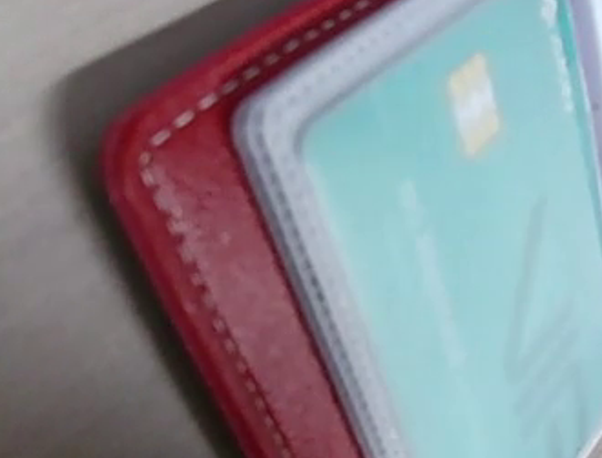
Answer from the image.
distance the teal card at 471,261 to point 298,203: 3.1 cm
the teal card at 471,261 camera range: 9.5 cm
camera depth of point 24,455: 6.7 cm
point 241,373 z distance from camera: 7.7 cm
